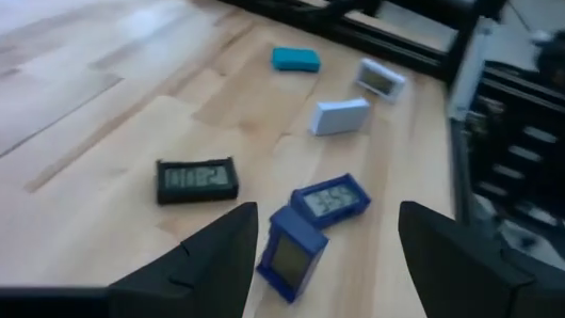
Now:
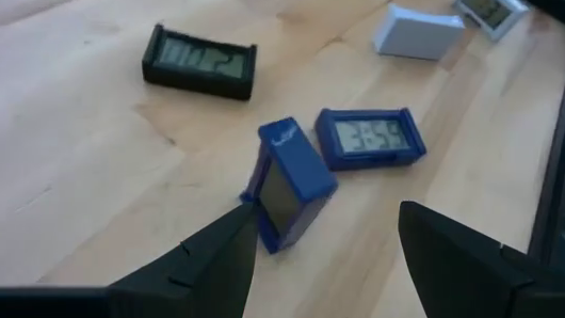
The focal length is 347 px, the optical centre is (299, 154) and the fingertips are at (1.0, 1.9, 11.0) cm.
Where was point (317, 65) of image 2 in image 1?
[276, 157]
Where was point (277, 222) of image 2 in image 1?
[289, 279]
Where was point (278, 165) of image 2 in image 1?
[286, 235]
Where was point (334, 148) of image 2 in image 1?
[309, 216]
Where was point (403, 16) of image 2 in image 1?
[326, 108]
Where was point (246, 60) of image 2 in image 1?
[227, 169]
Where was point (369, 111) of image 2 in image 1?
[324, 182]
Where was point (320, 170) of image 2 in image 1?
[315, 233]
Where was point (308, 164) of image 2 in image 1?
[307, 232]
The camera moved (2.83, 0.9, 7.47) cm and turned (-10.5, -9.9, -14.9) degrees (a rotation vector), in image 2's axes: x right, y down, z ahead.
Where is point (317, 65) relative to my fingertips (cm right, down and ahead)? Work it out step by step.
In image 1: (276, 157)
Lens distortion: small
Corrected for the turn = (276, 157) rotated by (10.5, 9.9, 14.9) degrees = (344, 95)
Parallax in y = 95 - 65 = 30 px
Pixels from centre = 95 - 154 = -59 px
Depth = (focal length · move down - pixels from centre · move ahead) / parallax = (347 · 0.9 - (-59) · 7.47) / 30 = (312.3 - (-440.73)) / 30 = 753.03 / 30 = 25.1 cm
Right of the camera = (x - centre x) · depth / focal length = (317 - 299) · 25.1 / 347 = 1.3 cm
Down from the camera = (y - centre y) · depth / focal length = (65 - 154) · 25.1 / 347 = -6.4 cm
From the fingertips = (right, down, depth) - fingertips = (1.3, -6.4, 25.1) - (1.0, 1.9, 11.0) = (0.3, -8.3, 14.1) cm
If I closed now, would that point be between the fingertips? no
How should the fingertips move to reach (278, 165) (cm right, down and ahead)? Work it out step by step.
In image 1: (286, 235)
Lens distortion: small
Corrected for the turn = (286, 235) rotated by (10.5, 9.9, 14.9) degrees = (333, 173)
Parallax in x = 333 - 278 = 55 px
Pixels from centre = 333 - 299 = 34 px
Depth = (focal length · move right - pixels from centre · move ahead) / parallax = (347 · 2.83 - 34 · 7.47) / 55 = (982.01 - 253.98) / 55 = 728.03 / 55 = 13.2 cm
Right of the camera = (x - centre x) · depth / focal length = (278 - 299) · 13.2 / 347 = -0.8 cm
Down from the camera = (y - centre y) · depth / focal length = (165 - 154) · 13.2 / 347 = 0.4 cm
From the fingertips = (right, down, depth) - fingertips = (-0.8, 0.4, 13.2) - (1.0, 1.9, 11.0) = (-1.8, -1.5, 2.2) cm
If I closed now, would that point be between the fingertips? no
